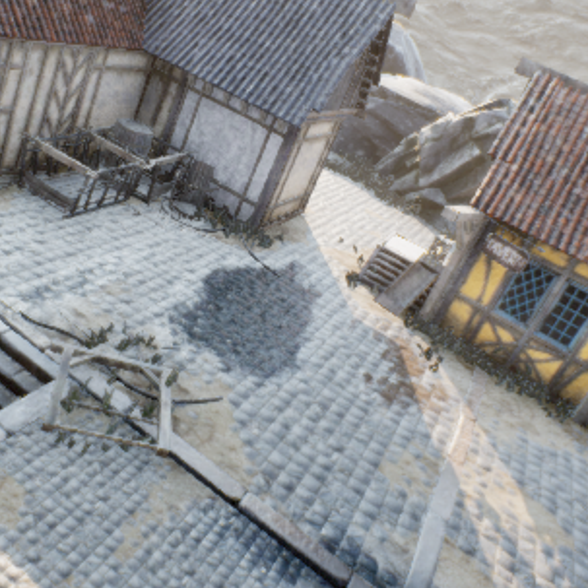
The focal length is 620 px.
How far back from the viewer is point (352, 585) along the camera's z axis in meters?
7.42

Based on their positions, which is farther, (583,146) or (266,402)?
(583,146)

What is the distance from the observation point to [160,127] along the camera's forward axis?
1484cm

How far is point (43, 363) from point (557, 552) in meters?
7.45

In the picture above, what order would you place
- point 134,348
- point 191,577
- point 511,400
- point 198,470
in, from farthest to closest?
point 511,400 > point 134,348 > point 198,470 > point 191,577

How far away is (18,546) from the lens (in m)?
6.13

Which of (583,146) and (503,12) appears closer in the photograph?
(583,146)

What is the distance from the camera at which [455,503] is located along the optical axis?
9472 mm

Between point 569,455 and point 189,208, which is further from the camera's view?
point 189,208

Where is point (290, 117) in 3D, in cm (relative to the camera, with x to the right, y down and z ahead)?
(-9, -372, 1255)

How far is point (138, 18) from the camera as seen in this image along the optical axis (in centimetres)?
1348

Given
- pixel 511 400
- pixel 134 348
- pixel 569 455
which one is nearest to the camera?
pixel 134 348

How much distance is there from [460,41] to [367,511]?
61.9 meters

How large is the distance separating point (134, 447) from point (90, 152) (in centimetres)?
869

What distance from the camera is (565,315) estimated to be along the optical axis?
509 inches

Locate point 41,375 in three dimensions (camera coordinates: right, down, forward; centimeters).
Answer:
(-330, 102, 810)

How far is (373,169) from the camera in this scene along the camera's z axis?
24374mm

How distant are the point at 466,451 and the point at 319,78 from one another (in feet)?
25.1

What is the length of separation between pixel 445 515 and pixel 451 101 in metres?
27.0

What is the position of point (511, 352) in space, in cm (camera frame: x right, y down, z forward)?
(440, 106, 1355)

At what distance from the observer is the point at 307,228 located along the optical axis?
54.0 ft

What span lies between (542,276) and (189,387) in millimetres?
7620
